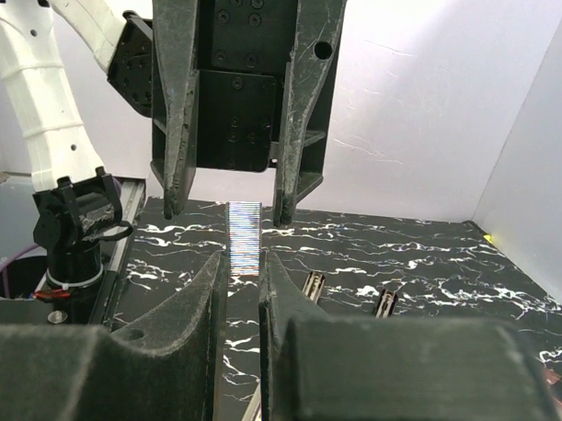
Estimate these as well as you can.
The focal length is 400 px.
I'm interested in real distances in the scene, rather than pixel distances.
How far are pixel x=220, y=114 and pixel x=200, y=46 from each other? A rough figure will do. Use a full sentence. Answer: A string stretched from pixel x=220, y=114 to pixel x=200, y=46 would measure 3 centimetres.
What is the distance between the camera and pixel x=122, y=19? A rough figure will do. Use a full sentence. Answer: From where the picture was taken, pixel x=122, y=19 is about 30 centimetres away.
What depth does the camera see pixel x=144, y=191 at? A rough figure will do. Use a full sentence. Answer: In this image, the depth of pixel x=144, y=191 is roughly 78 centimetres.
